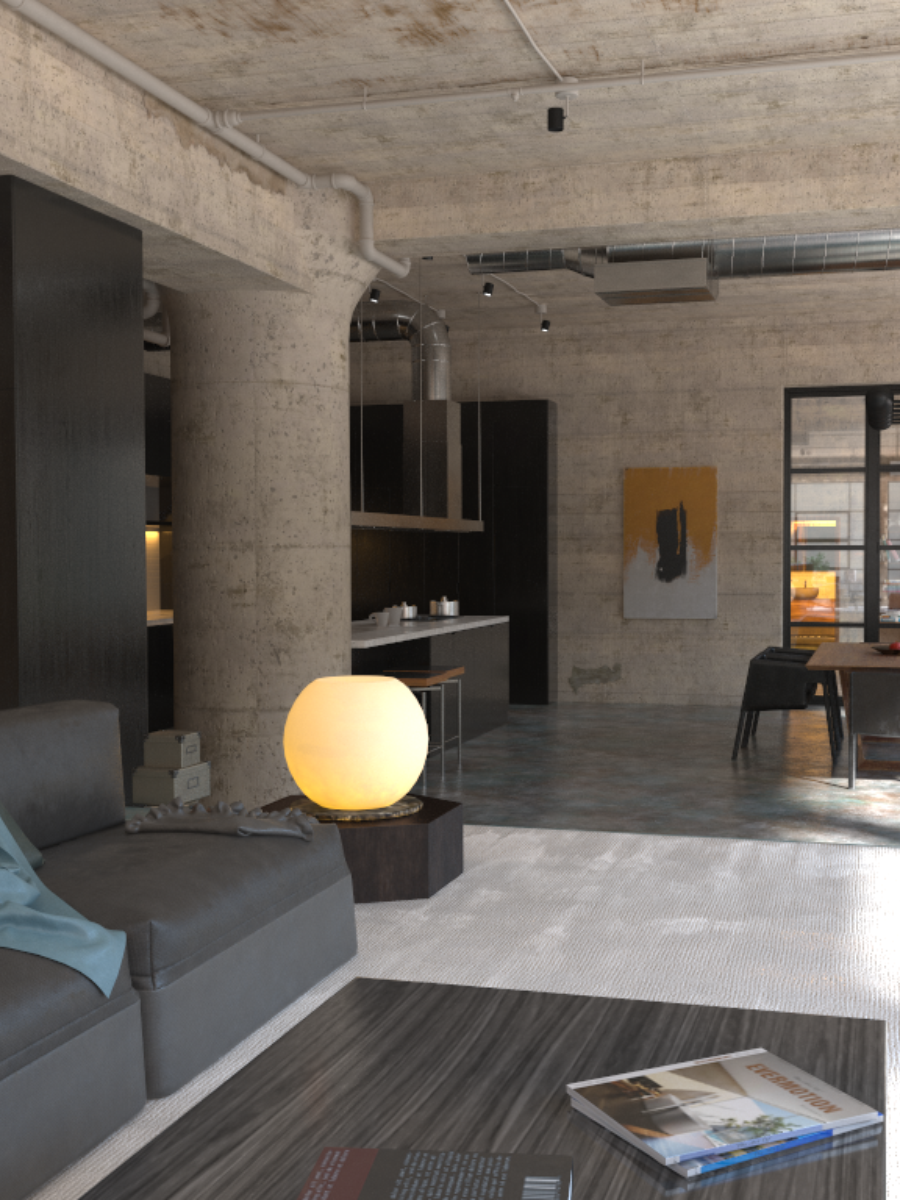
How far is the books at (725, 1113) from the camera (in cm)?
182.3
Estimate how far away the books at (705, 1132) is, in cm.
182.3
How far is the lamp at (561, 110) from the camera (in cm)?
628.4
